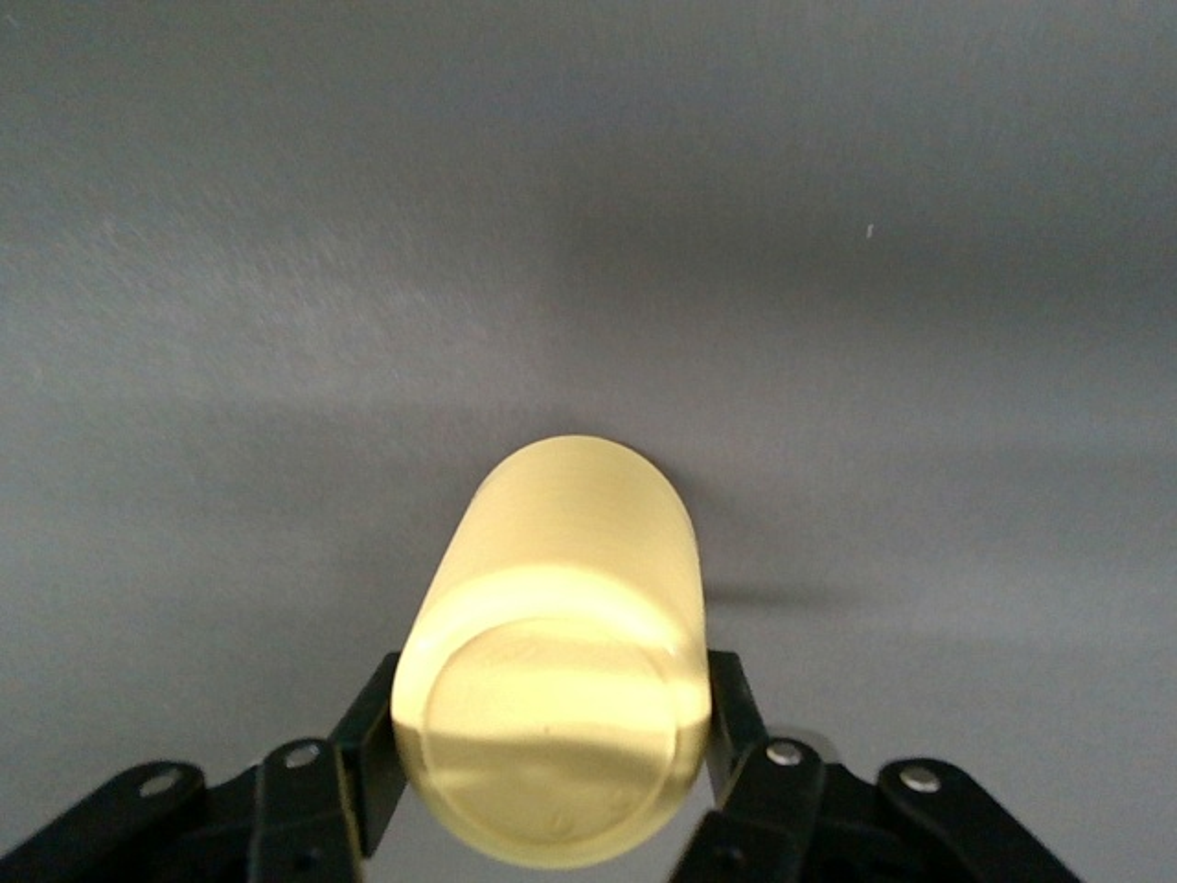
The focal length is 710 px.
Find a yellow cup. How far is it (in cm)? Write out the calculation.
Pixel: (554, 694)
Endpoints: (427, 596), (708, 715)
Apparent size = sqrt((708 - 427)^2 + (715 - 596)^2) = 305 px
Actual size: about 5.7 cm
Depth = focal length * actual size / apparent size = 710 * 5.7 / 305 = 13.3 cm
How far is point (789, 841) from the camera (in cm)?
8.7
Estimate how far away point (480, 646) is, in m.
0.125
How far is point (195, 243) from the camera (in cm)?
20.7
